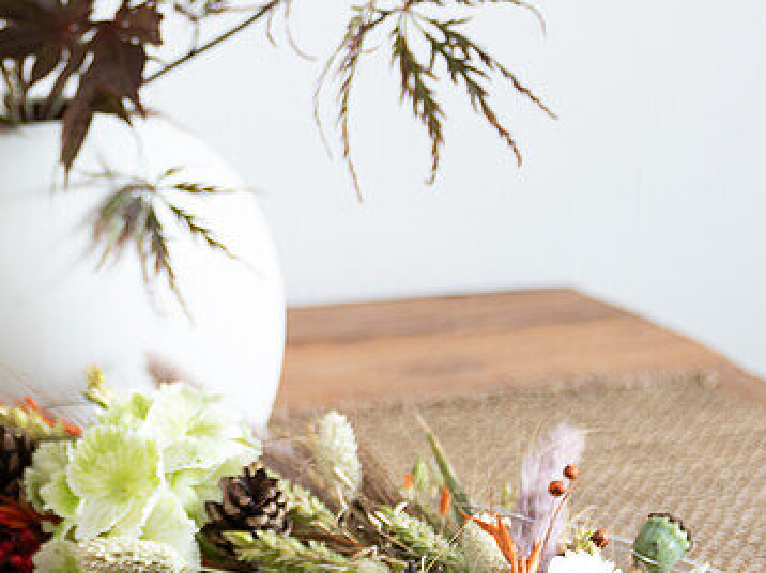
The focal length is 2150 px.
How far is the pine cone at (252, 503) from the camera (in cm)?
75.2
